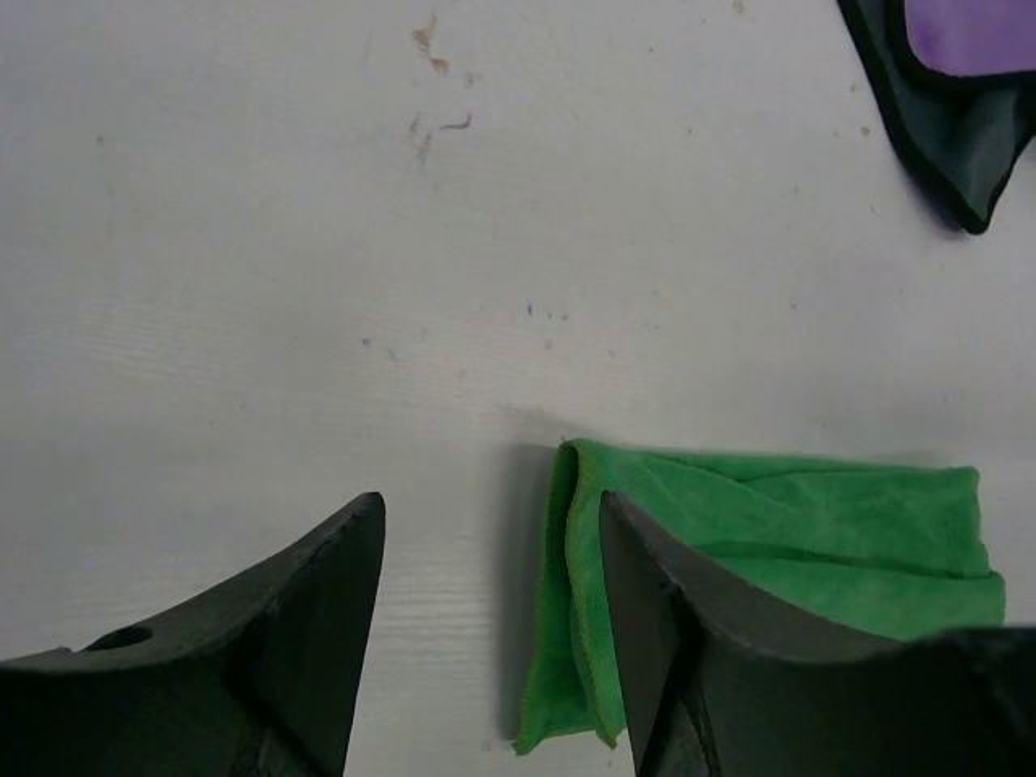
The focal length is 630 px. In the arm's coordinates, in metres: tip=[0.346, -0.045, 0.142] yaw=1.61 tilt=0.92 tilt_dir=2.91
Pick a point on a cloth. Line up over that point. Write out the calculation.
Cloth: at (959, 141)
Where the gripper would land: (402, 460)
Gap right in the picture: about 0.335 m
Gap up in the picture: about 0.190 m
Picture right, in the arm's axes = (cos(yaw), sin(yaw)) = (cos(1.61), sin(1.61)) = (-0.039, 0.999)
Picture up, in the arm's axes = (-sin(yaw), cos(yaw)) = (-0.999, -0.039)
Move = gap right * picture right + gap up * picture up = 0.335 * (-0.039, 0.999) + 0.190 * (-0.999, -0.039) = (-0.203, 0.327) m
Target = tip + move = (0.346, -0.045) + (-0.203, 0.327) = (0.143, 0.282) m
Length of the move = sqrt((-0.203)^2 + 0.327^2) = 0.385 m
Already lined up (within 0.02 m)? 0.385 >= 0.02, so no
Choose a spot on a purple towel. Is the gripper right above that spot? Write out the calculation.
Purple towel: at (962, 39)
Where the gripper would land: (402, 460)
Gap right in the picture: about 0.336 m
Gap up in the picture: about 0.253 m
Picture right, in the arm's axes = (cos(yaw), sin(yaw)) = (cos(1.61), sin(1.61)) = (-0.039, 0.999)
Picture up, in the arm's axes = (-sin(yaw), cos(yaw)) = (-0.999, -0.039)
Move = gap right * picture right + gap up * picture up = 0.336 * (-0.039, 0.999) + 0.253 * (-0.999, -0.039) = (-0.266, 0.326) m
Target = tip + move = (0.346, -0.045) + (-0.266, 0.326) = (0.080, 0.281) m
Length of the move = sqrt((-0.266)^2 + 0.326^2) = 0.421 m
Lined up (within 0.02 m)? 0.421 >= 0.02, so no
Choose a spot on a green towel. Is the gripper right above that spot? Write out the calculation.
Green towel: at (871, 546)
Where the gripper would land: (402, 460)
Gap right in the picture: about 0.248 m
Gap up in the picture: about -0.050 m
Picture right, in the arm's axes = (cos(yaw), sin(yaw)) = (cos(1.61), sin(1.61)) = (-0.039, 0.999)
Picture up, in the arm's axes = (-sin(yaw), cos(yaw)) = (-0.999, -0.039)
Move = gap right * picture right + gap up * picture up = 0.248 * (-0.039, 0.999) + (-0.050) * (-0.999, -0.039) = (0.040, 0.250) m
Target = tip + move = (0.346, -0.045) + (0.040, 0.250) = (0.386, 0.205) m
Length of the move = sqrt(0.040^2 + 0.250^2) = 0.253 m
Lined up (within 0.02 m)? 0.253 >= 0.02, so no
